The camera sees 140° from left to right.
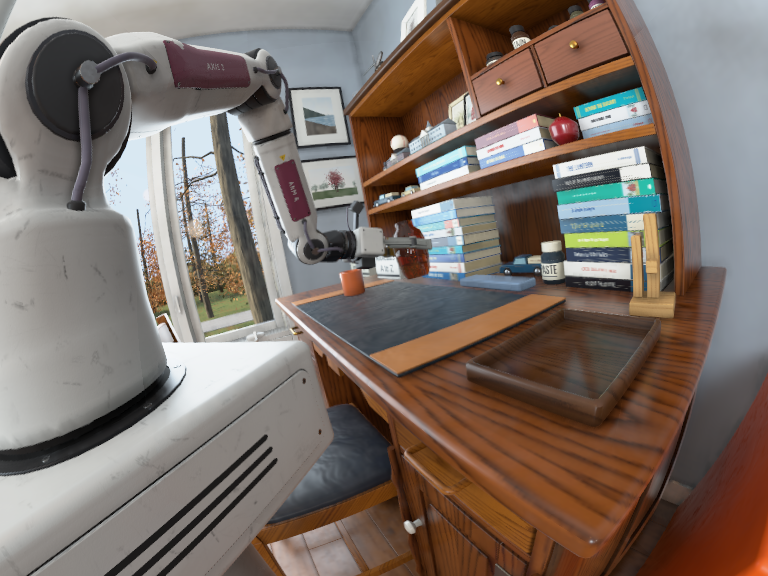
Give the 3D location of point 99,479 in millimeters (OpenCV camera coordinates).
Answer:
(-96, 65, 60)

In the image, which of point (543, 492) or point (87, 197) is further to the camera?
point (543, 492)

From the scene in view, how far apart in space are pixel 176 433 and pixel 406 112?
1538mm

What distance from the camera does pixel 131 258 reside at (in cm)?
13.0

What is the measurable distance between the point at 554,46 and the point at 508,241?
2.253 feet

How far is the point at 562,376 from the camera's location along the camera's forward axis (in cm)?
25.0

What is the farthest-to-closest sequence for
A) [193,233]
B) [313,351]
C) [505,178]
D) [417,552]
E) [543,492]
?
1. [193,233]
2. [313,351]
3. [505,178]
4. [417,552]
5. [543,492]

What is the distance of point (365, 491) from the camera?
0.55 m

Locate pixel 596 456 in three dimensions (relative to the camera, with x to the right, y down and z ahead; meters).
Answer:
(0.139, 0.110, 0.153)

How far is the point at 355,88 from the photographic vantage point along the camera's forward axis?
1732 millimetres

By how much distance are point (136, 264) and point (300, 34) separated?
2.18 metres

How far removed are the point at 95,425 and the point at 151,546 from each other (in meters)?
0.06

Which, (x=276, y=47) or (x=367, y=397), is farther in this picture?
(x=276, y=47)

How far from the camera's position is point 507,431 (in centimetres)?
21.0

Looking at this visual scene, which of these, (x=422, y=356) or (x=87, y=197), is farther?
(x=422, y=356)

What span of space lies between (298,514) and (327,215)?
4.958 ft

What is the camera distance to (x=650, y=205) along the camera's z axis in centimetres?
37.5

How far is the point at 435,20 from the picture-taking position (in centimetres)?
65.1

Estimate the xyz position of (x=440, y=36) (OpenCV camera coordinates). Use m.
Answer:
(0.167, -0.743, 0.713)

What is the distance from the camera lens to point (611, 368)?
23.4 centimetres

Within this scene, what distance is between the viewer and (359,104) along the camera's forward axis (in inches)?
46.42

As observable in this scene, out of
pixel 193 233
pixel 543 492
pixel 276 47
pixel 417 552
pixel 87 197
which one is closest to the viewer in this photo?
pixel 87 197

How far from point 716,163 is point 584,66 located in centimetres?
41.9
